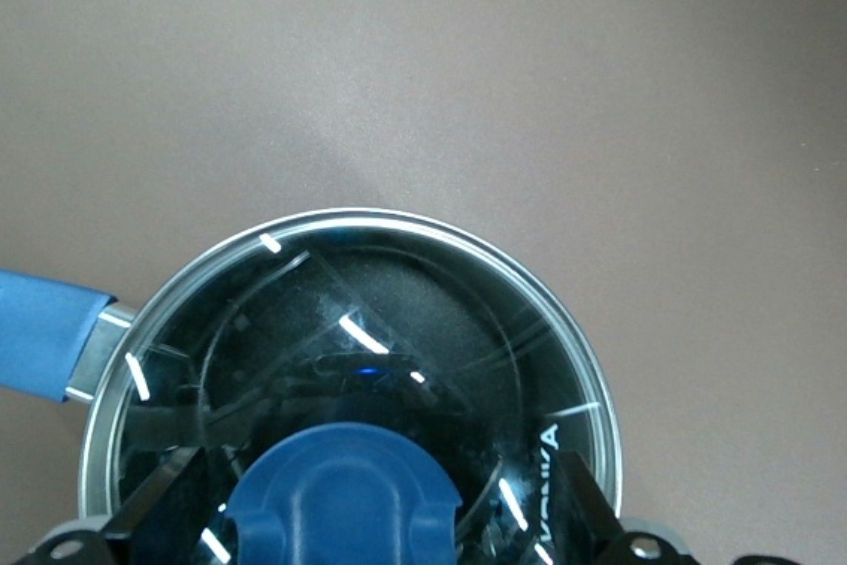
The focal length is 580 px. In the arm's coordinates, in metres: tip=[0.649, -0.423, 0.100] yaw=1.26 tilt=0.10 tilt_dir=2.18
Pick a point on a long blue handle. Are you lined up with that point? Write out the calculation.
Long blue handle: at (12, 331)
Going straight down, the gripper lands at: (380, 460)
Offset right in the picture ≈ -0.117 m
Offset up in the picture ≈ 0.035 m
Picture right, in the arm's axes = (cos(yaw), sin(yaw)) = (cos(1.26), sin(1.26)) = (0.306, 0.952)
Picture up, in the arm's axes = (-sin(yaw), cos(yaw)) = (-0.952, 0.306)
Move = offset right · picture right + offset up · picture up = -0.117 · (0.306, 0.952) + 0.035 · (-0.952, 0.306) = (-0.069, -0.101) m
New position = tip + move = (0.649, -0.423) + (-0.069, -0.101) = (0.580, -0.524) m
Length of the move = √((-0.069)² + (-0.101)²) = 0.122 m
Lined up (within 0.02 m)? 0.122 ≥ 0.02, so no
